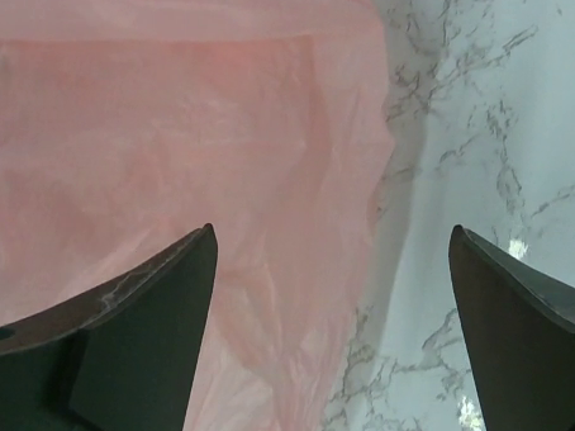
the plastic bag at (x=160, y=43) ahead of fingertips along the gripper's pointing direction: 6in
the plastic bag at (x=160, y=43) left or right of hand: left
